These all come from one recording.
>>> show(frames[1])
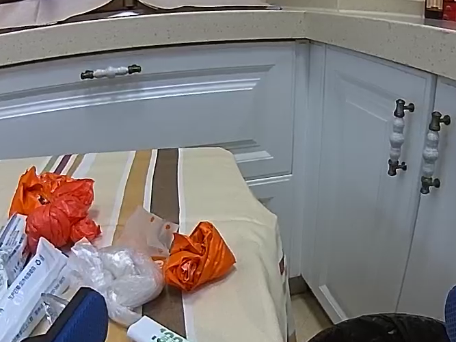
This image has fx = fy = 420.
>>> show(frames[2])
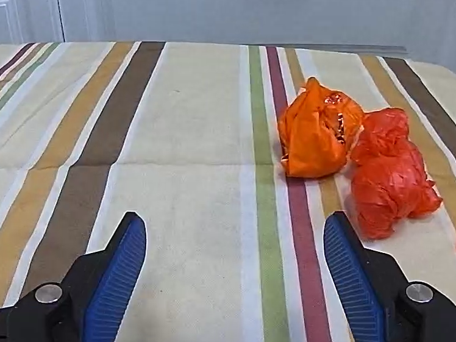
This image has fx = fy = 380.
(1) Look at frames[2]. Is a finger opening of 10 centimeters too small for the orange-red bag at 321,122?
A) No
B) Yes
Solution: A)
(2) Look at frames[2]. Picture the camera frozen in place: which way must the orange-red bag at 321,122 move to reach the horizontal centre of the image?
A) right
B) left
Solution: B)
